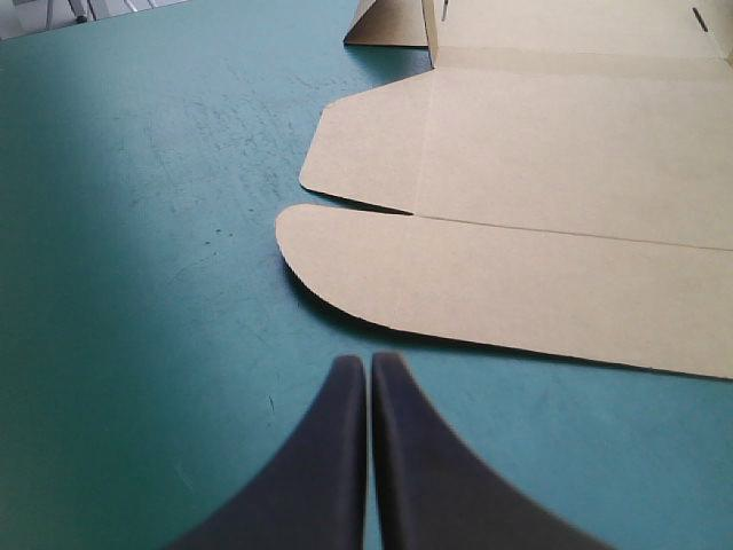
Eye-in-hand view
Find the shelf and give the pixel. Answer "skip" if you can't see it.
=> skip
Point to a brown box. Answer "skip" if you can't see it.
=> (573, 138)
